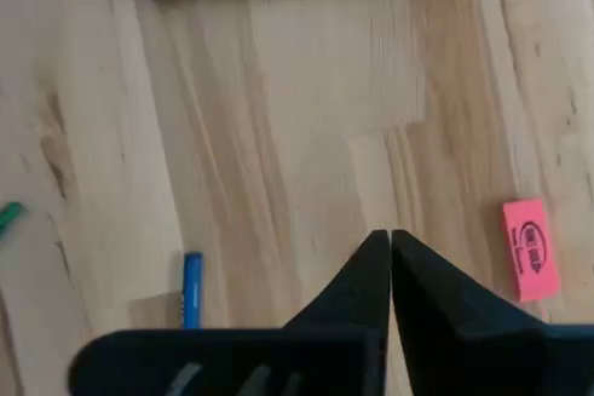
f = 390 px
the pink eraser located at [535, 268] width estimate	0.020 meters
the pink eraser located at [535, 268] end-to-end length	0.048 meters
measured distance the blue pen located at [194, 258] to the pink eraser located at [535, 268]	0.164 meters
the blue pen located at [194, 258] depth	0.184 meters
